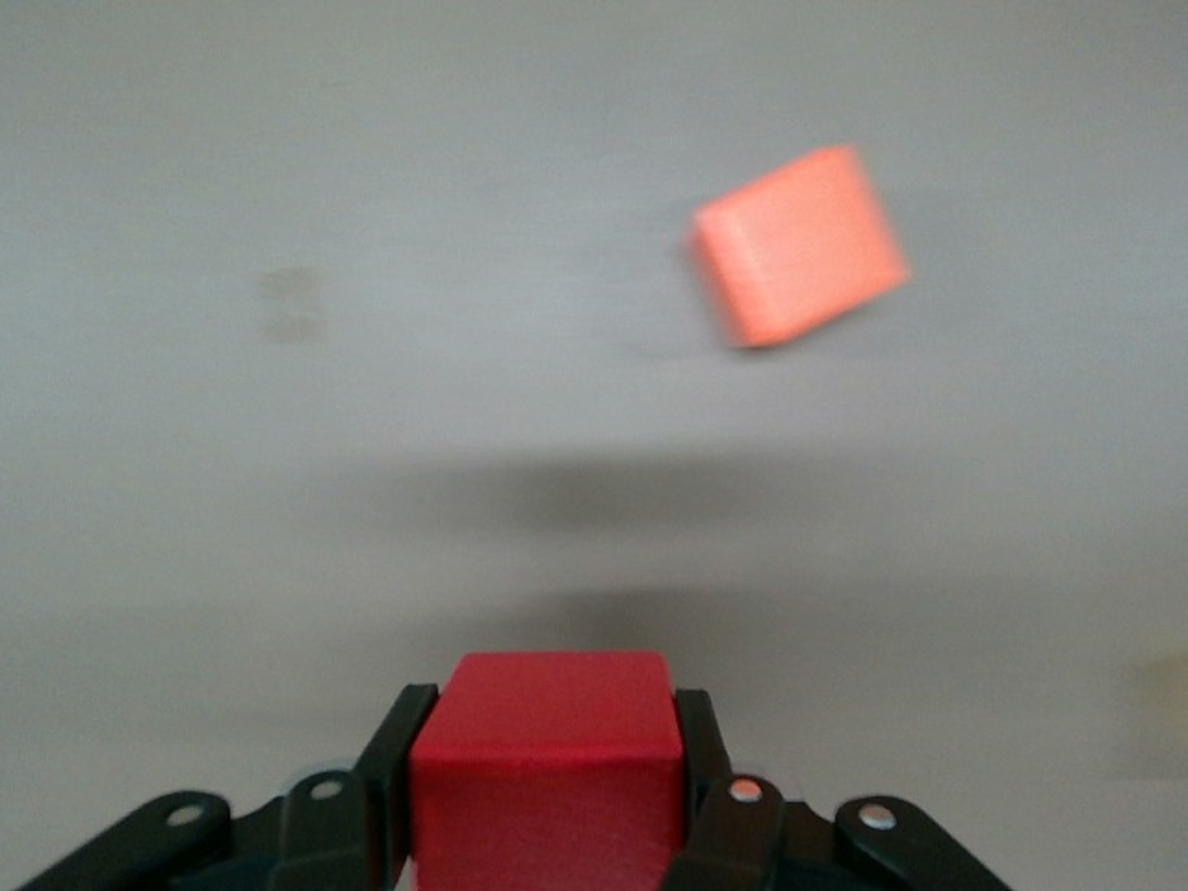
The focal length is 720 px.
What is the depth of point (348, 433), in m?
0.288
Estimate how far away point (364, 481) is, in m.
0.291
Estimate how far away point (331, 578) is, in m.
0.296
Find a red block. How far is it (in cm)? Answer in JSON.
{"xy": [546, 761], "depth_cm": 12.1}
